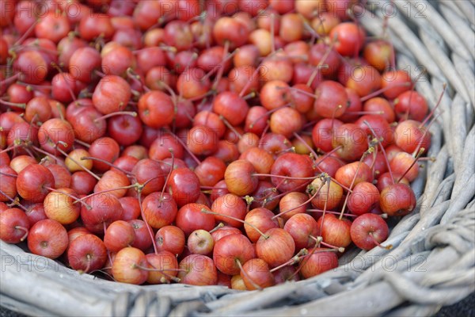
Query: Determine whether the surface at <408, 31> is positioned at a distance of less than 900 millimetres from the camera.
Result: Yes.
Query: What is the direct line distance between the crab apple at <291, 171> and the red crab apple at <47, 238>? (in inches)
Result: Around 5.6 inches.
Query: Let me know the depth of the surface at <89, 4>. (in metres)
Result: Around 0.577 metres.
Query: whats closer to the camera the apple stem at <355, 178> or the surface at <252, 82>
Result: The apple stem at <355, 178>.
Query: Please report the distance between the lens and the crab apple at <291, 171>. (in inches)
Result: Around 18.5 inches.
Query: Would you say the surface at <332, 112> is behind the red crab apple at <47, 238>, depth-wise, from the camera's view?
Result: Yes.
